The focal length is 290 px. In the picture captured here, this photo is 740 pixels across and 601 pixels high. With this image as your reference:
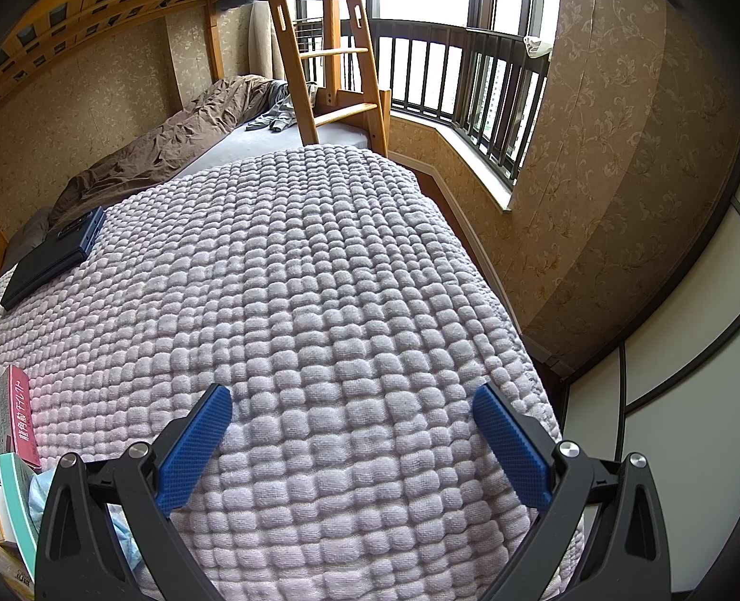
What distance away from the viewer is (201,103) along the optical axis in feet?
4.394

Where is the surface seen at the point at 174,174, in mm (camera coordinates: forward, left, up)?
(1025, 865, 577)

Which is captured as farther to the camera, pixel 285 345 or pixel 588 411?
pixel 588 411

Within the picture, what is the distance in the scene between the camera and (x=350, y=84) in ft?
5.328

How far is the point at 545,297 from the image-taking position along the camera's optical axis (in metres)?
0.828

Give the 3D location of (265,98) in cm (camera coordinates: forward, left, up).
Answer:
(134.1, 58.1, 117.2)

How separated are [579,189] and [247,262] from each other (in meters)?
0.855

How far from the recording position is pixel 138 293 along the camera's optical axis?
0.133 metres

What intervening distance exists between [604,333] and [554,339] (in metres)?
0.194

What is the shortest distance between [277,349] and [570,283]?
2.875 feet

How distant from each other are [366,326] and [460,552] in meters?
0.103

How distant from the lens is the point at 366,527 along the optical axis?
3.17 inches

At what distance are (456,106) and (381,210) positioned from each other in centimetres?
169.4

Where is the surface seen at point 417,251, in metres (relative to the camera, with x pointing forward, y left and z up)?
(0.156, -0.026, 0.026)

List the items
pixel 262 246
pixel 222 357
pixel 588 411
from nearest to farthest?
pixel 222 357
pixel 262 246
pixel 588 411

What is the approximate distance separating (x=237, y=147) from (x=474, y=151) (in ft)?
3.822

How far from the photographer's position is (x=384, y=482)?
0.091m

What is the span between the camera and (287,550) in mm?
73

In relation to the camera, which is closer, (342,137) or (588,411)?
(588,411)

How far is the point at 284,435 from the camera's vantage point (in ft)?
0.328

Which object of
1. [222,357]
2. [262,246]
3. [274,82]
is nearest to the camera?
[222,357]

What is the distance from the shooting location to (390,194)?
0.189 metres

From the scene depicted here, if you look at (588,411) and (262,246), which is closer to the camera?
(262,246)
